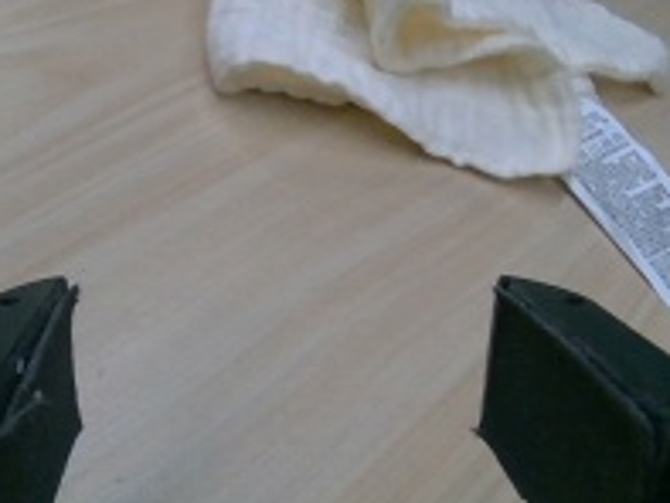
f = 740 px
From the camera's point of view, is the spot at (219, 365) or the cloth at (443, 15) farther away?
the cloth at (443, 15)
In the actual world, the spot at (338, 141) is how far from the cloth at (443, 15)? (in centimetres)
approx. 5.2 centimetres
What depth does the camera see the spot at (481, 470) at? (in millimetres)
approx. 178 millimetres
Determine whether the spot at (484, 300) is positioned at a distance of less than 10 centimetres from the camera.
no
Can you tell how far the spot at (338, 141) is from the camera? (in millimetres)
approx. 235 millimetres
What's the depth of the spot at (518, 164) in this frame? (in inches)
approx. 9.9 inches
